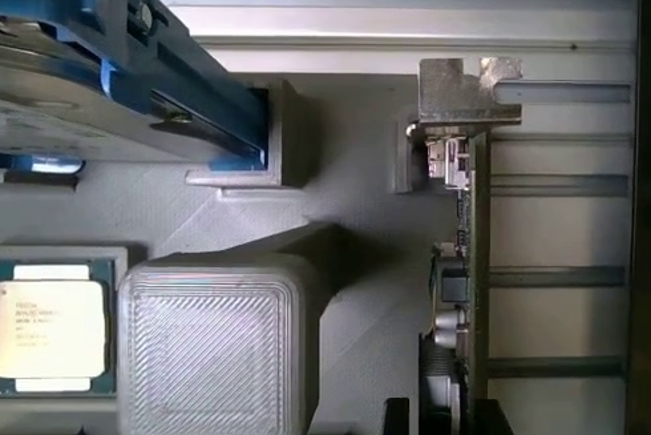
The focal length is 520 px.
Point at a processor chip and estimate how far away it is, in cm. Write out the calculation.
Location: (49, 326)
Edge pixels: (49, 281), (49, 378)
Apparent size = 378 − 281 = 97 px
Physical size ≈ 3.8 cm
Distance from the camera = focal length × physical size / apparent size = 520 × 3.8 / 97 = 20.4 cm
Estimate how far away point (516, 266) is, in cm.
22.7
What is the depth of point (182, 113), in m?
0.122
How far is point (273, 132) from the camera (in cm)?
17.6
